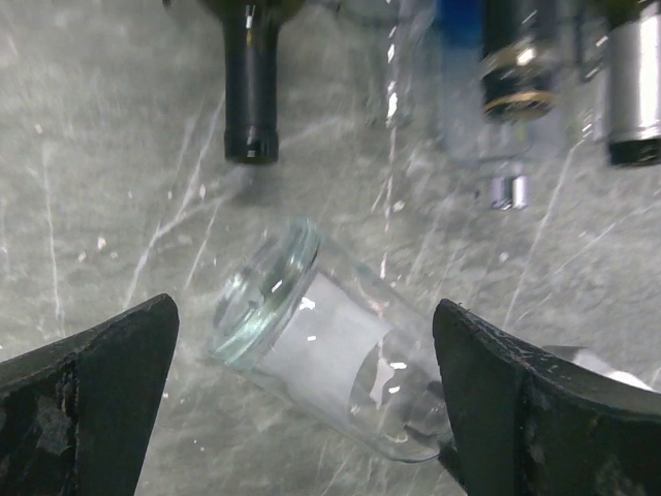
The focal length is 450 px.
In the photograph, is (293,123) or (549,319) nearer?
(293,123)

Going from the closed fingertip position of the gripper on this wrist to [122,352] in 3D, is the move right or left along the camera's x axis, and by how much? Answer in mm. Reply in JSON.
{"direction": "left", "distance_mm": 40}

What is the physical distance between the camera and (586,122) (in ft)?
1.377

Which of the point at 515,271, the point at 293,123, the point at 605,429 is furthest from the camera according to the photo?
the point at 515,271

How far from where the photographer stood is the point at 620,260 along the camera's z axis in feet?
1.455

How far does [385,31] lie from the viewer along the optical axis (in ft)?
1.090

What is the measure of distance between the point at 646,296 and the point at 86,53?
0.536 meters

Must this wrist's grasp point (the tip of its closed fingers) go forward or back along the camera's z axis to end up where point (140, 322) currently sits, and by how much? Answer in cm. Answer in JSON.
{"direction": "back", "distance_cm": 3.3}

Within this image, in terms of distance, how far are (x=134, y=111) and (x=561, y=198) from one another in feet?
1.183

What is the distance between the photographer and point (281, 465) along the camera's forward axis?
309mm

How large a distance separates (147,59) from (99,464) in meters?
0.245

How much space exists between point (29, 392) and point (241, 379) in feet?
0.772

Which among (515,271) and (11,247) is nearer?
(11,247)

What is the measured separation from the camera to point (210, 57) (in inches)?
11.15

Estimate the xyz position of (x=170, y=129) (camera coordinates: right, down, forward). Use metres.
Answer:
(-0.099, -0.073, 0.275)

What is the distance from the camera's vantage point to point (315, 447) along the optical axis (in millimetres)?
319

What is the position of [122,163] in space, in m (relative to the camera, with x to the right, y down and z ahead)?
(-0.125, -0.050, 0.264)

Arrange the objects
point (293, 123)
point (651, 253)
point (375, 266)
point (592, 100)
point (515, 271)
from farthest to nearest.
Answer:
point (651, 253), point (592, 100), point (515, 271), point (375, 266), point (293, 123)

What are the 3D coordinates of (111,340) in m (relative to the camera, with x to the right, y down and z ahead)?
(-0.050, 0.021, 0.100)

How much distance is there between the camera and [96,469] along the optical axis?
0.093m

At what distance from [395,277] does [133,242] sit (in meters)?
0.186

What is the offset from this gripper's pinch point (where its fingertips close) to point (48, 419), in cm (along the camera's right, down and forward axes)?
(-4.0, 1.1, -7.4)

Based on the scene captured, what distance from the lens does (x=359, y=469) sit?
334 millimetres

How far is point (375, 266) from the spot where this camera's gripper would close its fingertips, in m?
0.190

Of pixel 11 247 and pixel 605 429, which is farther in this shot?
pixel 11 247

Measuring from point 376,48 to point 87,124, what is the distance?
0.205 meters

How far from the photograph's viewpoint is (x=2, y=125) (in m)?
0.240
